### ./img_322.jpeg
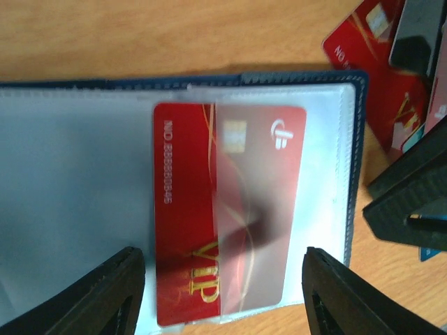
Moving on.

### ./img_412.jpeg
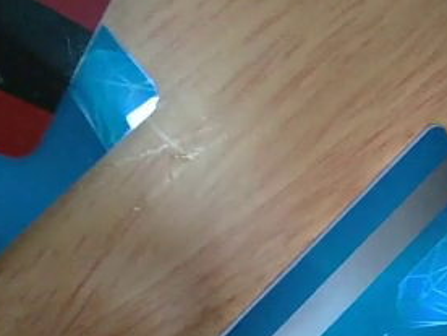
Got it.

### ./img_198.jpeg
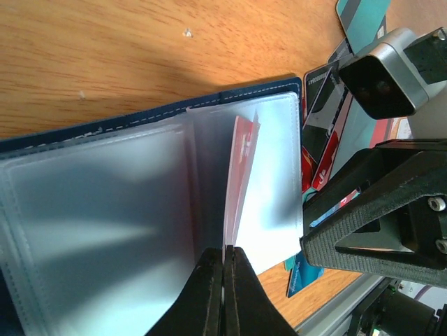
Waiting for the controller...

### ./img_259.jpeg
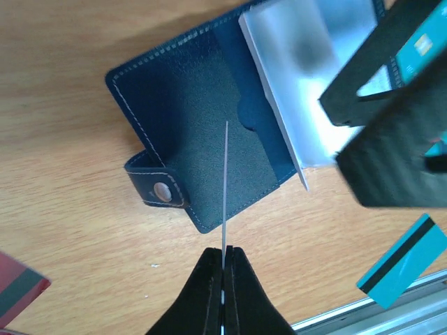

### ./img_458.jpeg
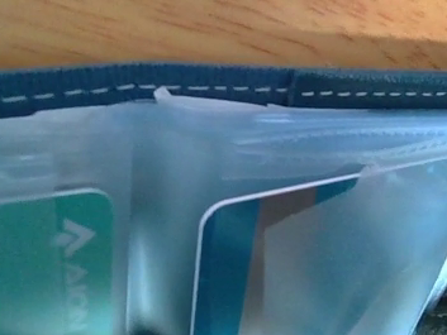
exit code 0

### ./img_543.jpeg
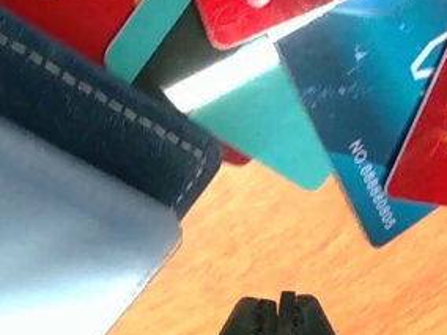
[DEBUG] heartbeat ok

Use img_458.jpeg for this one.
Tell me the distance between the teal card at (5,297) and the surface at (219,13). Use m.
0.048 metres
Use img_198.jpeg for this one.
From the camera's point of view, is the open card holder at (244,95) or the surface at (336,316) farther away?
the surface at (336,316)
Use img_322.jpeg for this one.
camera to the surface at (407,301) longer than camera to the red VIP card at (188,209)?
yes
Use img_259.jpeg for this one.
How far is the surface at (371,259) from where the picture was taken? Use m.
0.228 metres
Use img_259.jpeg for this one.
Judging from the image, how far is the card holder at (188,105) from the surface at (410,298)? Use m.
0.285 metres
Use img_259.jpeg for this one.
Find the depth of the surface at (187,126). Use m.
0.145 metres
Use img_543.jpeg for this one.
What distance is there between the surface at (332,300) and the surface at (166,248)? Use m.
0.056 metres
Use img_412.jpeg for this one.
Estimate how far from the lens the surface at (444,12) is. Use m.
0.102 metres
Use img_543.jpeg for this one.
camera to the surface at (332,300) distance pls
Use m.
0.148 metres
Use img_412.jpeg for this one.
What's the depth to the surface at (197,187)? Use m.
0.095 metres
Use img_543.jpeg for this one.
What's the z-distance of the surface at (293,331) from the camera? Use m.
0.083 metres
